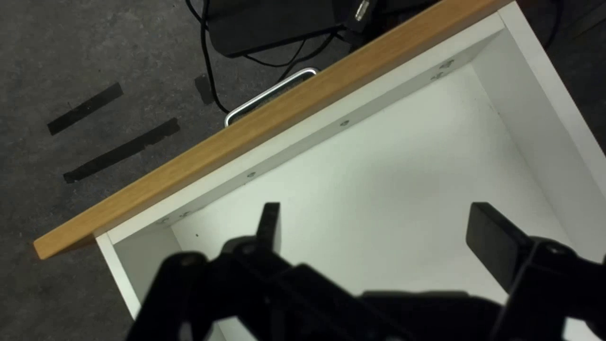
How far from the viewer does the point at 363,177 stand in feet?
1.147

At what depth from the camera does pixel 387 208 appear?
0.349m

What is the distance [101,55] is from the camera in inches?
50.11

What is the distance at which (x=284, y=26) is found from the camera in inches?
13.48

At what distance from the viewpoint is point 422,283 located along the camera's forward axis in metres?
0.349

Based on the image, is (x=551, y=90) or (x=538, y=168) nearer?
(x=551, y=90)

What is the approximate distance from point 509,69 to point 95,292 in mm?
1527

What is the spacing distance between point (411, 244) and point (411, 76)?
0.575 feet

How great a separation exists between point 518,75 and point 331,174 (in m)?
0.179

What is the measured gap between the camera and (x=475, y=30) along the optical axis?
9.50 inches

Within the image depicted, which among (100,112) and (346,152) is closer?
(346,152)

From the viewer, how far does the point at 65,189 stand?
133.7cm

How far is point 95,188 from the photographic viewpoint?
4.298 ft

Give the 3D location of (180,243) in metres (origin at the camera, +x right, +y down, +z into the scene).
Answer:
(-0.138, 0.080, 0.386)

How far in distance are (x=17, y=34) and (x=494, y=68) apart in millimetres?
1701

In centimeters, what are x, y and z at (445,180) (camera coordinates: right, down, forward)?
(13.7, 0.9, 33.8)

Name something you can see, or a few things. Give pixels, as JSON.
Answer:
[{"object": "metal handle", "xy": [262, 95]}]

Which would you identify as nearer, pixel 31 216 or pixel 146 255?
pixel 146 255
